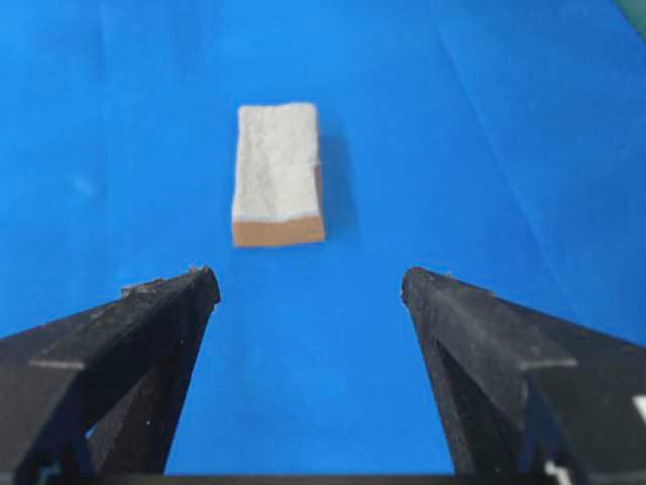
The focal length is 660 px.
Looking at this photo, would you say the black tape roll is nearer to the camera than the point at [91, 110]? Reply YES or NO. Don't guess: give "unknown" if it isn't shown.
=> unknown
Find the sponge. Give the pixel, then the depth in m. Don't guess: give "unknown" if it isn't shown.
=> [278, 188], 0.425 metres
